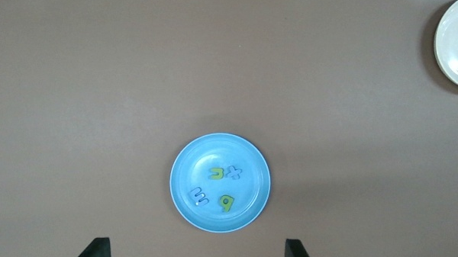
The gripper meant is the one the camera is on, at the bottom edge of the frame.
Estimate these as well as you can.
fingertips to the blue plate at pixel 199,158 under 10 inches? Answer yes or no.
No.
